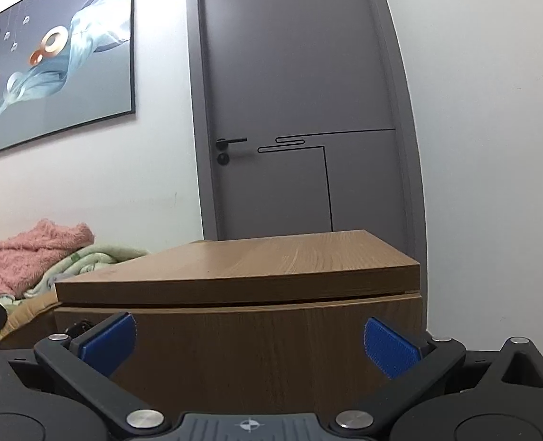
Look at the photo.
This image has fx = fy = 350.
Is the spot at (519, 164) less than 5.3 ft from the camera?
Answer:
yes
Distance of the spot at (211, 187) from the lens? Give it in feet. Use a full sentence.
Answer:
The picture puts the spot at (211, 187) at a depth of 4.8 ft.
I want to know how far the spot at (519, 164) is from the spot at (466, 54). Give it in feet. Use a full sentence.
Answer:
The 3D distance between the spot at (519, 164) and the spot at (466, 54) comes to 1.2 ft.
